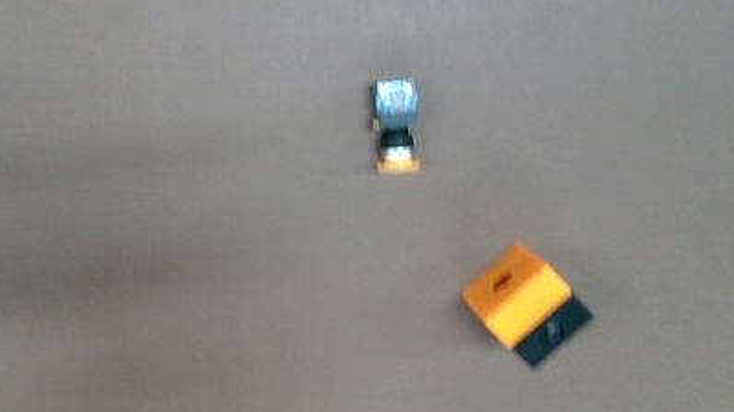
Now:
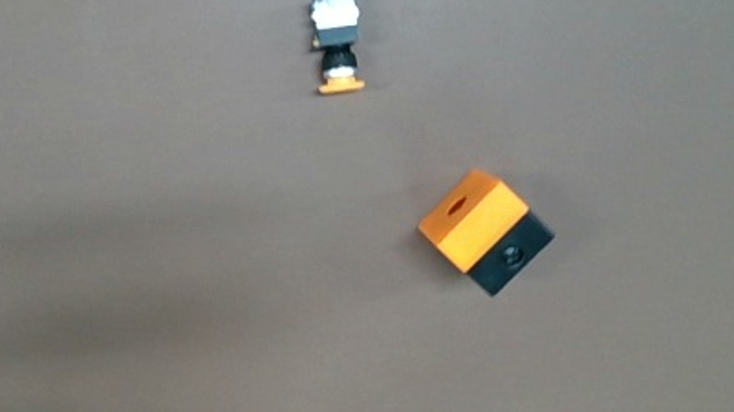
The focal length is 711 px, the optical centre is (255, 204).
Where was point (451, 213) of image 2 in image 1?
[496, 288]
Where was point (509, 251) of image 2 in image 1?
[552, 331]
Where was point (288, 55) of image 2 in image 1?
[348, 131]
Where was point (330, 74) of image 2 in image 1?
[388, 154]
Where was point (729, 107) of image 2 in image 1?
out of view
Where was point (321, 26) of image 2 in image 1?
[381, 109]
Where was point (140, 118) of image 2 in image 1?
[204, 185]
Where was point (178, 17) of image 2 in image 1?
[245, 92]
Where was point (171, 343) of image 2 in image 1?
[223, 393]
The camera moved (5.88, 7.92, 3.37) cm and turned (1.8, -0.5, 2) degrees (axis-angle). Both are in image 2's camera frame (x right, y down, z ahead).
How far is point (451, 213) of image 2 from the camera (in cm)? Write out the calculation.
In image 1: (496, 288)
Lens distortion: small
With the camera's turn undone = (496, 288) rotated by (-1.8, 0.5, -2) degrees = (507, 302)
Shift in y = 302 − 213 = 89 px
Pixels from centre = 302 − 204 = 98 px
Depth = (focal length × move down − pixels from centre × move ahead) ÷ shift = (711 × 7.92 − 98 × 3.37) ÷ 89 = (5631.12 − 330.26) ÷ 89 = 5300.86 ÷ 89 = 59.6 cm
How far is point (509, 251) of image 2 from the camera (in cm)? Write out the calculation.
In image 1: (552, 331)
Lens distortion: small
With the camera's turn undone = (552, 331) rotated by (-1.8, 0.5, -2) degrees = (566, 344)
Shift in y = 344 − 251 = 93 px
Pixels from centre = 344 − 204 = 140 px
Depth = (focal length × move down − pixels from centre × move ahead) ÷ shift = (711 × 7.92 − 140 × 3.37) ÷ 93 = (5631.12 − 471.8) ÷ 93 = 5159.32 ÷ 93 = 55.5 cm
